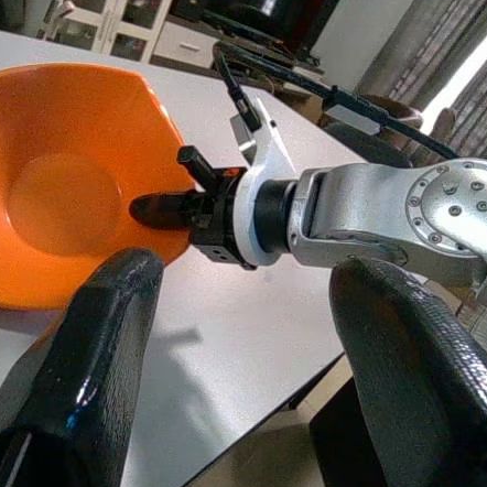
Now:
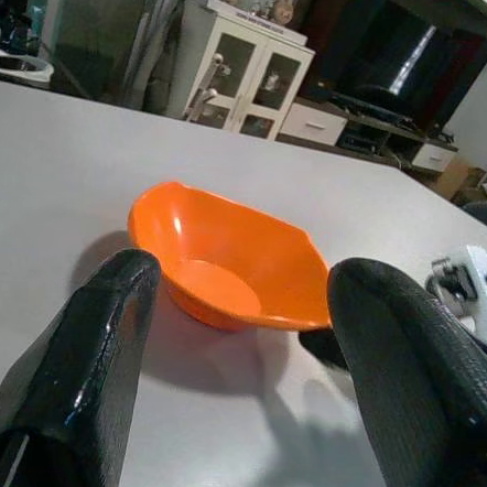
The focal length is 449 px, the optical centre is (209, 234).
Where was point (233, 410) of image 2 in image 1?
hidden
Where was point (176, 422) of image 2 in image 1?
hidden
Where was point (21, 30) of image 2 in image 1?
out of view
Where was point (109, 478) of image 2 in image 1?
on the gripper
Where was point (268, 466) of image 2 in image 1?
hidden
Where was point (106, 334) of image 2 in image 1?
on the gripper
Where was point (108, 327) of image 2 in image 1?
on the gripper
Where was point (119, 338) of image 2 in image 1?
on the gripper
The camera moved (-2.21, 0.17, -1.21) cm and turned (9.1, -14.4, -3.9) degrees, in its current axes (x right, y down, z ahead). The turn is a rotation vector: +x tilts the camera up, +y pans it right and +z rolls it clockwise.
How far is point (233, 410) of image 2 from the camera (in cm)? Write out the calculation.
Match in image 1: hidden, so can't triangulate
Estimated depth: about 29.2 cm
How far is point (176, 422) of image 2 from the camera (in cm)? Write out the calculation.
Match in image 1: hidden, so can't triangulate
Estimated depth: about 26.6 cm
